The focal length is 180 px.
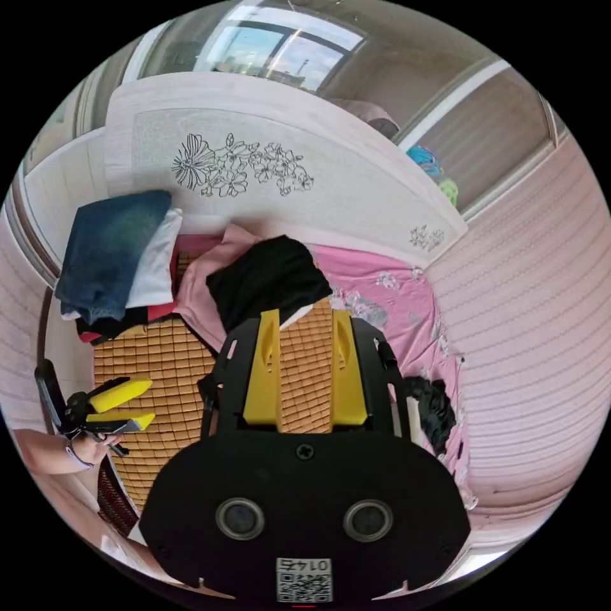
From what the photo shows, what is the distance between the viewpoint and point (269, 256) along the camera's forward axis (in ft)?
1.198

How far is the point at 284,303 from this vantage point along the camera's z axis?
0.373m
